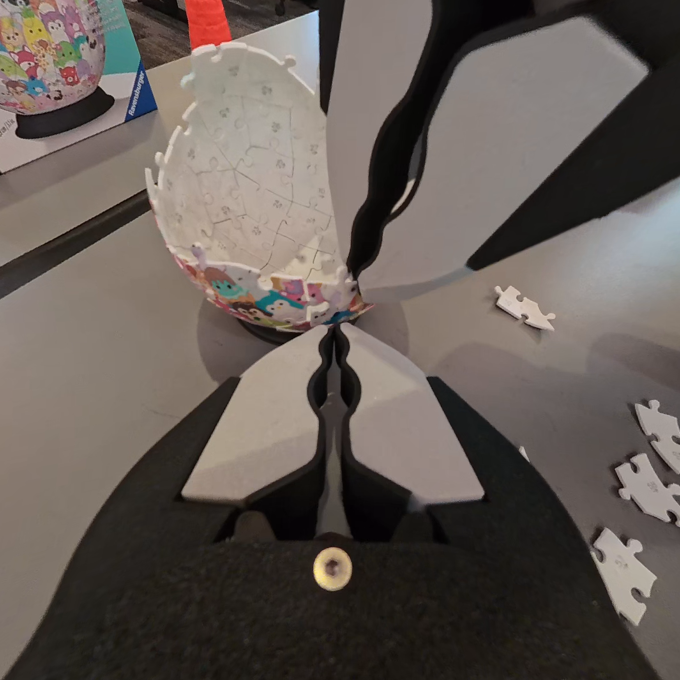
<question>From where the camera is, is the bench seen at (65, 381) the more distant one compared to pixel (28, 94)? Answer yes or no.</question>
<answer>no</answer>
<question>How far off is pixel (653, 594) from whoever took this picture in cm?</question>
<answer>14.4 centimeters</answer>
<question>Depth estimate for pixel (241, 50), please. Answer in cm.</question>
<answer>14.2 centimeters</answer>
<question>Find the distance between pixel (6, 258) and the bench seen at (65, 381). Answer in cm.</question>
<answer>10.9 centimeters</answer>
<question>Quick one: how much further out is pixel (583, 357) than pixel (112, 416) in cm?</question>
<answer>5.3 centimeters</answer>
